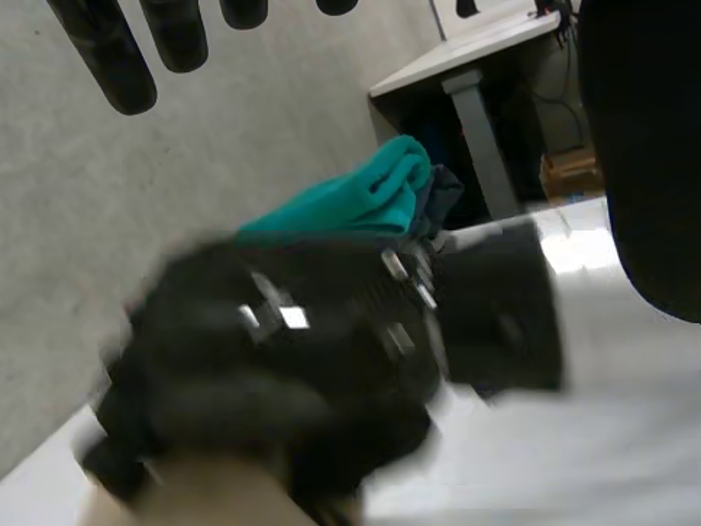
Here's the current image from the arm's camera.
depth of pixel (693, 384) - 0.4 m
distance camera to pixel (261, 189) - 1.2 m
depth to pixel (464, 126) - 1.7 m
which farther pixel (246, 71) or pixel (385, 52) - Pixel (385, 52)
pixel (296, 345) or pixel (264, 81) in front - Pixel (296, 345)
